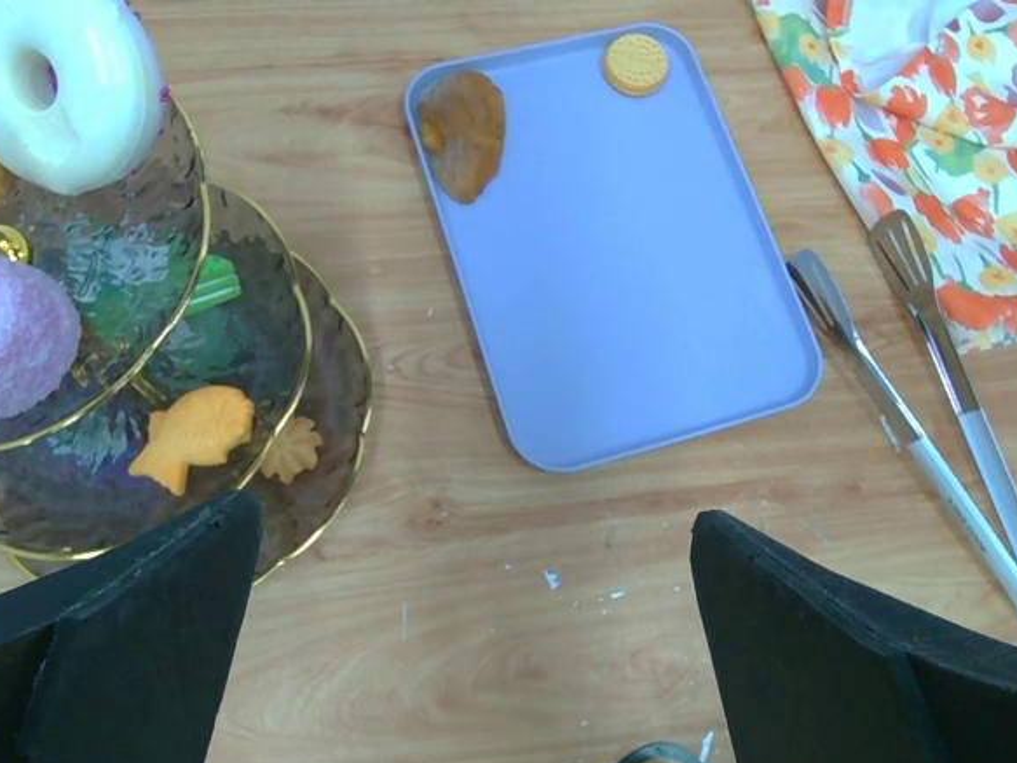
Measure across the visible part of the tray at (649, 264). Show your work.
Real size ≈ 22.3 cm
Edges: (458, 284), (755, 192)
Apparent size = √((755 − 458)² + (284 − 192)²) = 311 px
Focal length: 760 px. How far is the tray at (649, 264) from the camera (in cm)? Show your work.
Distance from the camera = focal length × real size ÷ apparent size = 760 × 22.3 ÷ 311 = 54.5 cm
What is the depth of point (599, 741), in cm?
44.6
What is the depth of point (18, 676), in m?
0.073
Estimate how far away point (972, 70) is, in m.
0.566
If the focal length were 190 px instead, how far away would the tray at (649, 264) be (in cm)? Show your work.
Distance from the camera = focal length × real size ÷ apparent size = 190 × 22.3 ÷ 311 = 13.6 cm
